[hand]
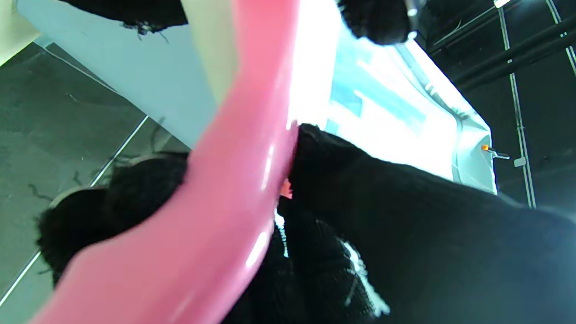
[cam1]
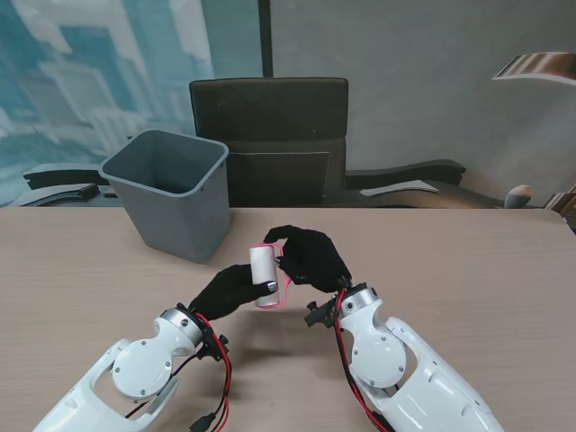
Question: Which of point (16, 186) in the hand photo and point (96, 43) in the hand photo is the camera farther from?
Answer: Ranking point (16, 186) in the hand photo and point (96, 43) in the hand photo by depth, the farther comes out as point (16, 186) in the hand photo.

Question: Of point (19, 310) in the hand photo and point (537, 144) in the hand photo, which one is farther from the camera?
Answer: Measured from the camera, the farther of point (537, 144) in the hand photo and point (19, 310) in the hand photo is point (537, 144) in the hand photo.

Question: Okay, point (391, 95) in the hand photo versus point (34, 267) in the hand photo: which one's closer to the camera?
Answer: Looking at point (391, 95) in the hand photo and point (34, 267) in the hand photo, what sits nearer the lens is point (34, 267) in the hand photo.

